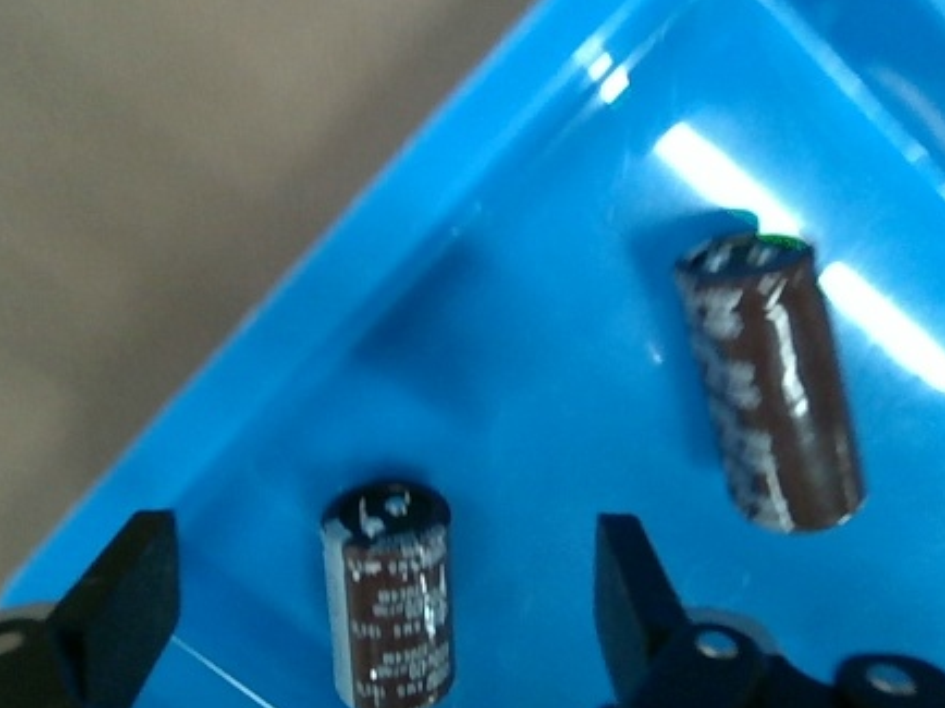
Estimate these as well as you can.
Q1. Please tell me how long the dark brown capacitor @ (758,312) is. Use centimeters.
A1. 6.6 centimeters.

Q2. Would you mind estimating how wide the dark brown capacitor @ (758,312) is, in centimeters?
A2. 2.7 centimeters.

